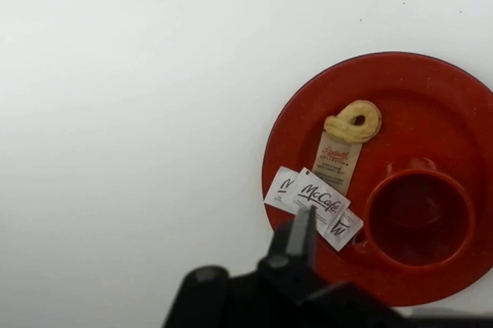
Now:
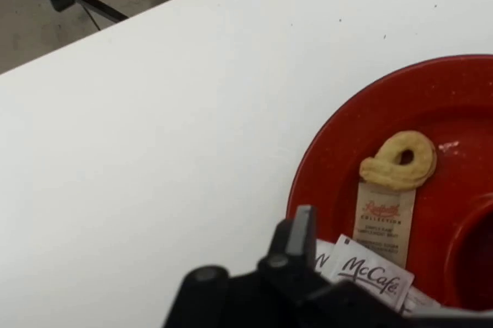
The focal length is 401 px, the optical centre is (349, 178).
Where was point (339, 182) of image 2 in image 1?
[307, 129]
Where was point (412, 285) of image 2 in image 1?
[348, 208]
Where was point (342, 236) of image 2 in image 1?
[305, 169]
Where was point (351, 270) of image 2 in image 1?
[307, 193]
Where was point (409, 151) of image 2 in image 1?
[362, 116]
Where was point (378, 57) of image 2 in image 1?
[352, 36]
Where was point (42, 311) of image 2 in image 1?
[60, 183]
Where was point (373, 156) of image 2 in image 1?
[335, 115]
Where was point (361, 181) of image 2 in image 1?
[324, 131]
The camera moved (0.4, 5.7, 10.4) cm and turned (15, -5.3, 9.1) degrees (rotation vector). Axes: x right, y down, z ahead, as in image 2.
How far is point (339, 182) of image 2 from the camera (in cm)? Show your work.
Same point in image 1: (307, 129)
Lens distortion: small
Corrected for the turn = (307, 129) rotated by (-15, 5.3, -9.1) degrees = (345, 239)
Shift in y = 239 − 182 = 57 px
Pixels from centre = 239 − 178 = 61 px
Depth = (focal length × move down − pixels from centre × move ahead) / shift = (401 × 5.7 − 61 × 10.4) / 57 = (2285.7 − 634.4) / 57 = 1651.3 / 57 = 29.0 cm
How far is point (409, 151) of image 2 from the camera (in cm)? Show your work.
Same point in image 1: (362, 116)
Lens distortion: small
Corrected for the turn = (362, 116) rotated by (-15, 5.3, -9.1) degrees = (398, 217)
Shift in y = 217 − 151 = 66 px
Pixels from centre = 217 − 178 = 39 px
Depth = (focal length × move down − pixels from centre × move ahead) / shift = (401 × 5.7 − 39 × 10.4) / 66 = (2285.7 − 405.6) / 66 = 1880.1 / 66 = 28.5 cm
